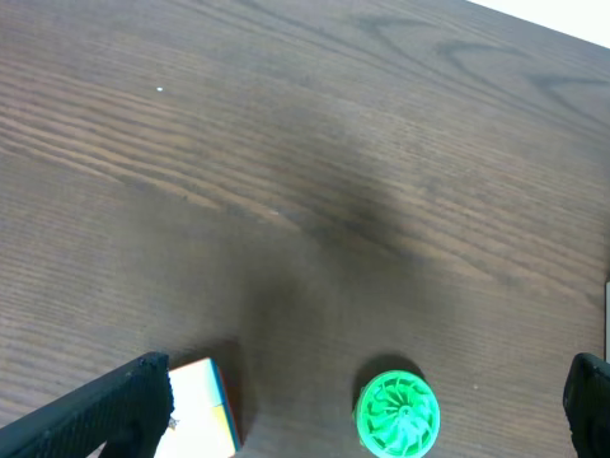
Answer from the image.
Along the hand's own axes, what displacement gets it to the multicoloured cube @ <202, 406>?
[1] right by 8 cm / down by 10 cm / forward by 8 cm
[2] left by 8 cm / down by 10 cm / forward by 8 cm
[3] right by 8 cm / up by 10 cm / forward by 8 cm
[4] left by 8 cm / up by 10 cm / forward by 8 cm
Answer:
[2]
